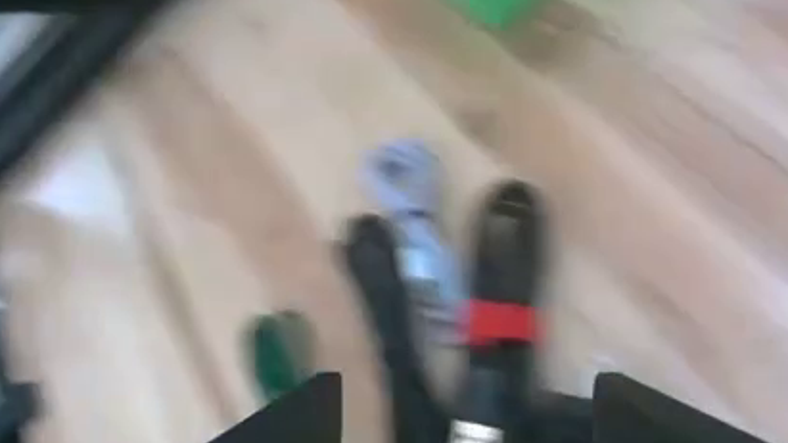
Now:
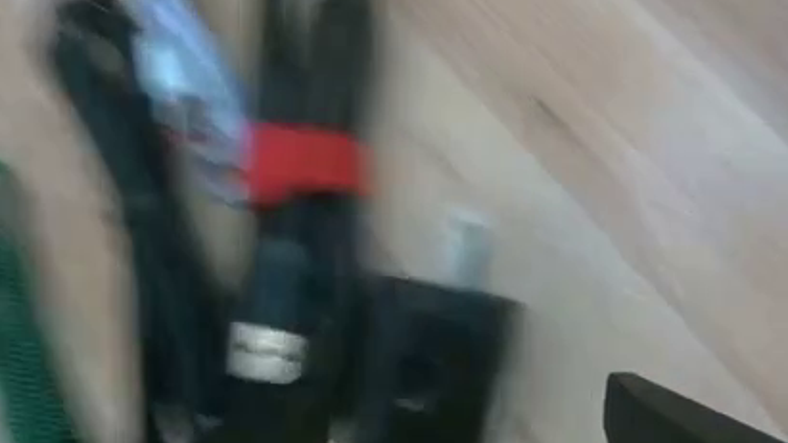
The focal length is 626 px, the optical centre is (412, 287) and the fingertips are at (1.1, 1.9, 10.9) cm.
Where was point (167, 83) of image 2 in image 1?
[415, 275]
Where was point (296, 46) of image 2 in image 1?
[497, 255]
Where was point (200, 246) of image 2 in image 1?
[428, 375]
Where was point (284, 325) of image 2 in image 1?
[486, 422]
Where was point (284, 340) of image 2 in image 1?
[487, 431]
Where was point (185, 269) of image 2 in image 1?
[423, 391]
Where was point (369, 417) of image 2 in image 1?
out of view
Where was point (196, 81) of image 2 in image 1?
[435, 274]
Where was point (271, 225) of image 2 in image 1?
[477, 360]
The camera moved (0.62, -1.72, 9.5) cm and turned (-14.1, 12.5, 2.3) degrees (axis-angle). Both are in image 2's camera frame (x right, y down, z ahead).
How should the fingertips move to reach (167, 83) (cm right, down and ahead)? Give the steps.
Match in image 1: (415, 275)
Lens distortion: small
Corrected for the turn = (415, 275) rotated by (14.1, -12.5, -2.3) degrees = (269, 117)
Disparity in x = 269 - 167 = 102 px
Pixels from centre = 269 - 412 = -143 px
Depth = (focal length · move right - pixels from centre · move ahead) / disparity = (626 · 0.62 - (-143) · 9.5) / 102 = (388.12 - (-1358.5)) / 102 = 1746.62 / 102 = 17.1 cm
Right of the camera = (x - centre x) · depth / focal length = (167 - 412) · 17.1 / 626 = -6.7 cm
Down from the camera = (y - centre y) · depth / focal length = (83 - 287) · 17.1 / 626 = -5.6 cm
From the fingertips = (right, down, depth) - fingertips = (-6.7, -5.6, 17.1) - (1.1, 1.9, 10.9) = (-7.8, -7.5, 6.2) cm
If I closed now, would that point be between the fingertips? no
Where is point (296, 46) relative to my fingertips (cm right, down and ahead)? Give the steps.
Match in image 1: (497, 255)
Lens distortion: small
Corrected for the turn = (497, 255) rotated by (14.1, -12.5, -2.3) degrees = (355, 95)
Disparity in x = 355 - 296 = 59 px
Pixels from centre = 355 - 412 = -57 px
Depth = (focal length · move right - pixels from centre · move ahead) / disparity = (626 · 0.62 - (-57) · 9.5) / 59 = (388.12 - (-541.5)) / 59 = 929.62 / 59 = 15.8 cm
Right of the camera = (x - centre x) · depth / focal length = (296 - 412) · 15.8 / 626 = -2.9 cm
Down from the camera = (y - centre y) · depth / focal length = (46 - 287) · 15.8 / 626 = -6.1 cm
From the fingertips = (right, down, depth) - fingertips = (-2.9, -6.1, 15.8) - (1.1, 1.9, 10.9) = (-4.0, -8.0, 4.9) cm
If I closed now, would that point be between the fingertips? no
